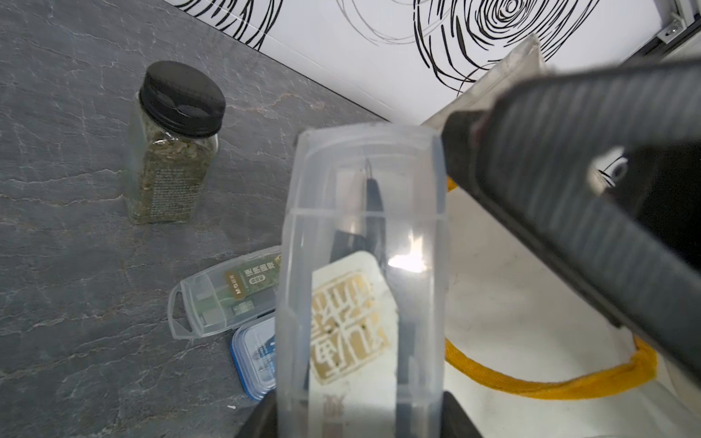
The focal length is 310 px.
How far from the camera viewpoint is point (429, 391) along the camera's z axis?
7.6cm

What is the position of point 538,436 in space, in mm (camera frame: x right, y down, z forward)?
(170, 184, 268)

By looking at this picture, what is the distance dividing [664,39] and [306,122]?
682 mm

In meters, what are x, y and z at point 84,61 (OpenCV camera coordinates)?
(-0.226, -0.125, 0.273)

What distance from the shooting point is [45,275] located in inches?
7.30

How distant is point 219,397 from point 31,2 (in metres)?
0.341

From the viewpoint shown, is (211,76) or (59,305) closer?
(59,305)

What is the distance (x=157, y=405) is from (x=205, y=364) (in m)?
0.032

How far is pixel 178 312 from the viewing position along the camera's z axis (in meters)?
0.215

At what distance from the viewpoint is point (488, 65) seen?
0.569 meters

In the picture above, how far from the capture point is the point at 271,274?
250mm

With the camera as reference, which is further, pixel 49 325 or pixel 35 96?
pixel 35 96

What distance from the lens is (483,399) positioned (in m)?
0.293

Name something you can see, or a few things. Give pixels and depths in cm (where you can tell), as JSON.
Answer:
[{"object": "green label", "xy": [226, 296], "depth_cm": 22.1}, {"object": "canvas bag", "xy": [518, 306]}]

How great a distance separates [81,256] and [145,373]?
8.1cm

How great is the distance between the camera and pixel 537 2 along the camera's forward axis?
1.622 feet

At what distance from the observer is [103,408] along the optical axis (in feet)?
0.557

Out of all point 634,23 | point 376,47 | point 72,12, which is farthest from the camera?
point 634,23
